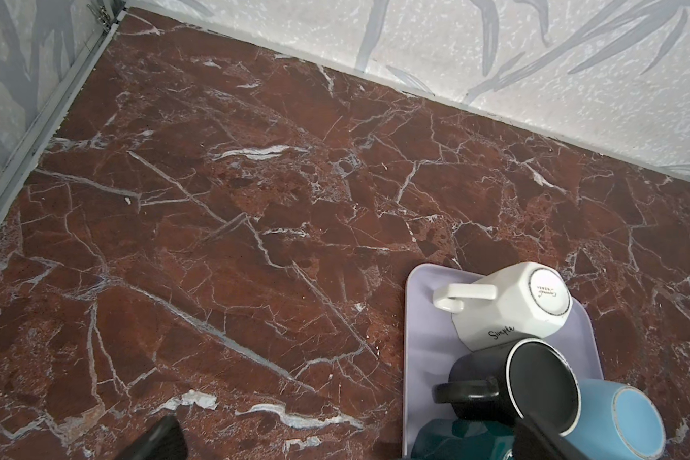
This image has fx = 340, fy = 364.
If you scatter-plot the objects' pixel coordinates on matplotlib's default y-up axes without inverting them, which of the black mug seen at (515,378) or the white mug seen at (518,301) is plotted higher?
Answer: The black mug
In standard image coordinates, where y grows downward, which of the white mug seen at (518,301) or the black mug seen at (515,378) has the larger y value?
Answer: The black mug
